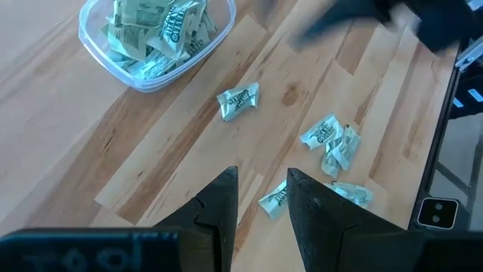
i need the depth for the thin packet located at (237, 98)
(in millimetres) around 287 millimetres
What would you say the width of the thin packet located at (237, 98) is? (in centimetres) around 2.9 centimetres
